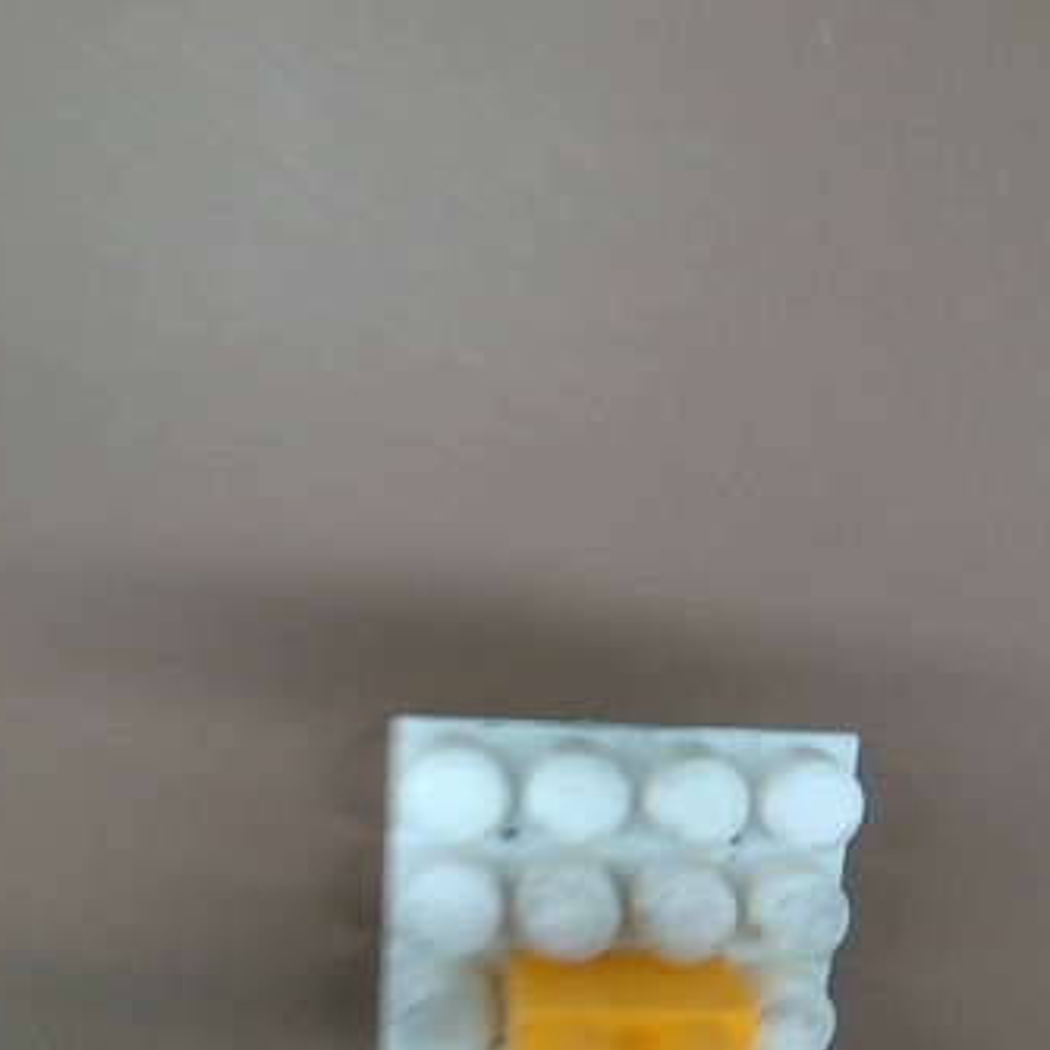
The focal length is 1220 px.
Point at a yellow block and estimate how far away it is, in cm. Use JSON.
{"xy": [627, 1032], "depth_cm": 30.7}
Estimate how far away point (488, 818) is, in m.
0.32
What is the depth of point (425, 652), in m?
0.32
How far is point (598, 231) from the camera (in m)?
0.30
